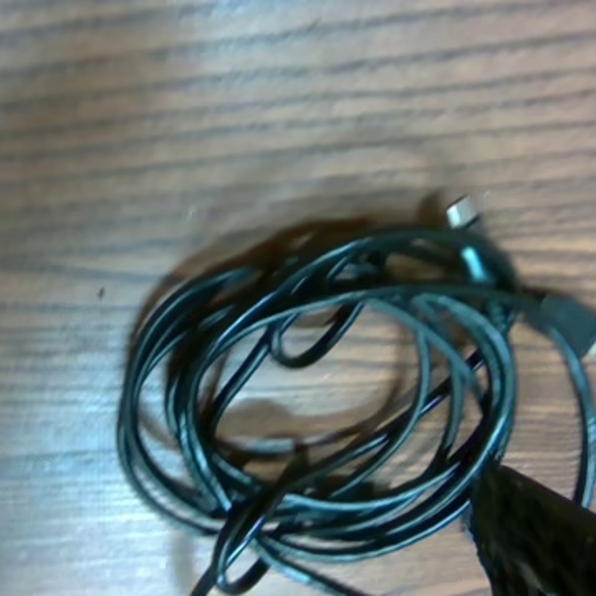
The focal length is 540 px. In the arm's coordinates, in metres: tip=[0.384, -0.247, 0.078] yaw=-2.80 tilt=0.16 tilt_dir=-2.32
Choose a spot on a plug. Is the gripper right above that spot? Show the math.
Plug: at (595, 340)
Going straight down, the gripper lands at: (182, 312)
Gap right in the picture ≈ 0.143 m
Gap up in the picture ≈ -0.016 m
Picture right, in the arm's axes = (cos(yaw), sin(yaw)) = (cos(-2.80), sin(-2.80)) = (-0.942, -0.335)
Picture up, in the arm's axes = (-sin(yaw), cos(yaw)) = (0.335, -0.942)
Move = gap right × picture right + gap up × picture up = 0.143 × (-0.942, -0.335) + (-0.016) × (0.335, -0.942) = (-0.140, -0.033) m
Goal = tip + move = (0.384, -0.247) + (-0.140, -0.033) = (0.244, -0.280) m
Length of the move = √((-0.140)² + (-0.033)²) = 0.144 m
Lined up (within 0.02 m)? 0.144 ≥ 0.02, so no
